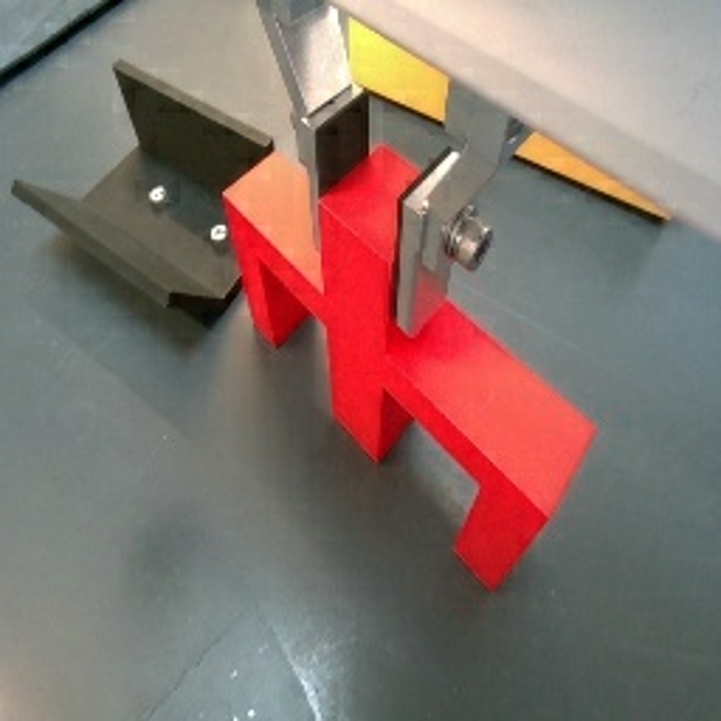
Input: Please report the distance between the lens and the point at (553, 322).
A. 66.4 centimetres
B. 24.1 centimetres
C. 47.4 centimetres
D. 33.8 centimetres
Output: B. 24.1 centimetres
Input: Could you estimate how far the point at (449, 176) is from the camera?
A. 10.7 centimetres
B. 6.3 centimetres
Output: A. 10.7 centimetres
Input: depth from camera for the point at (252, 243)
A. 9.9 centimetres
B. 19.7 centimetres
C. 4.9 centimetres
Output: B. 19.7 centimetres
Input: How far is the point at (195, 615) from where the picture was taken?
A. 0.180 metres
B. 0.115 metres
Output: A. 0.180 metres
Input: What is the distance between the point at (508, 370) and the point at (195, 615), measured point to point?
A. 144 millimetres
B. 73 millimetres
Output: A. 144 millimetres
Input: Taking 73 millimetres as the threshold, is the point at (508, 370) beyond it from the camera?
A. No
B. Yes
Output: B. Yes
